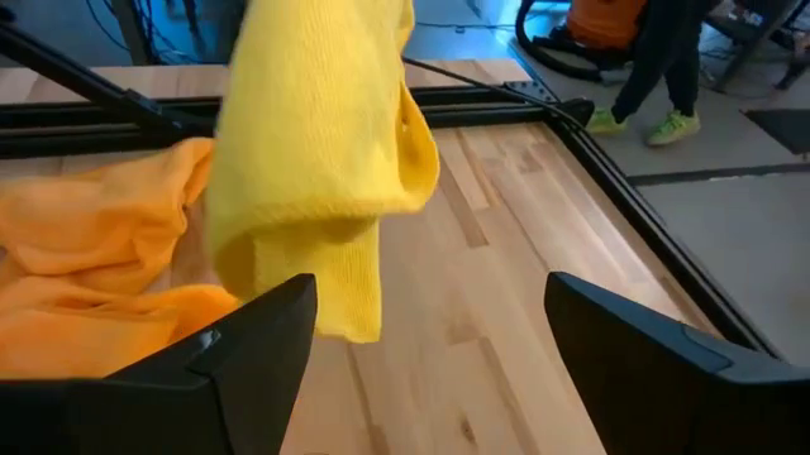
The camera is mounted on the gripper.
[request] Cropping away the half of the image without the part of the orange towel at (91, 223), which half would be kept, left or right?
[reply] left
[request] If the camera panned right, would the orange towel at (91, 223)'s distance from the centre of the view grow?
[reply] yes
